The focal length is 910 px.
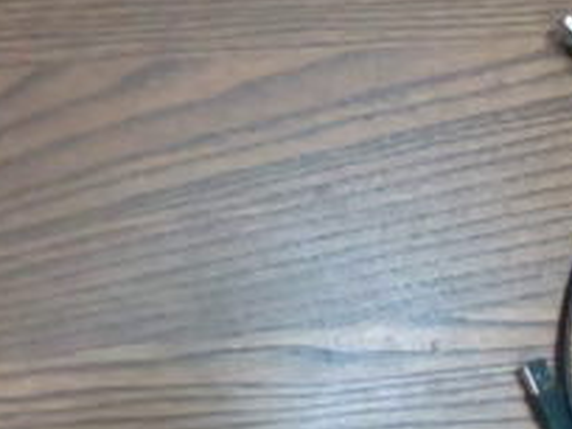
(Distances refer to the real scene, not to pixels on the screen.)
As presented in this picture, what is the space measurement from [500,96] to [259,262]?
13.0cm

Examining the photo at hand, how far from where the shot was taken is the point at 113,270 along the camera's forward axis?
37.7 cm

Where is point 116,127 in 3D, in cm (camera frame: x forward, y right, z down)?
(39.2, -6.8, -3.5)

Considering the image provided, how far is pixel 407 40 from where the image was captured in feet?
1.340

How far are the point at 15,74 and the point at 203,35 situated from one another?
0.078 metres

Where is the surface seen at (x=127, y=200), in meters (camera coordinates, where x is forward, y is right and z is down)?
(0.384, -0.063, -0.005)

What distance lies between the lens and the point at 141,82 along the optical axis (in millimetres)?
397

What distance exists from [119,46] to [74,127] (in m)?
0.040

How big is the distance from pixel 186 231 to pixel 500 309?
13.5 centimetres

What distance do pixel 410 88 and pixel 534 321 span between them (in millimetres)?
115

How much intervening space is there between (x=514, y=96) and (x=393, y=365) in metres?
0.132

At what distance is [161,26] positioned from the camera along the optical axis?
404 mm

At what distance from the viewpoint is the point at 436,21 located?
1.350ft

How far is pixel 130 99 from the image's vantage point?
39.5cm

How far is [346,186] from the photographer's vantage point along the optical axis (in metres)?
0.391

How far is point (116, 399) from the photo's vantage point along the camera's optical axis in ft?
1.195

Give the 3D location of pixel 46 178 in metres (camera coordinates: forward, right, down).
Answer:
(0.385, -0.095, -0.014)

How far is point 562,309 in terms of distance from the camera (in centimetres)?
38.2
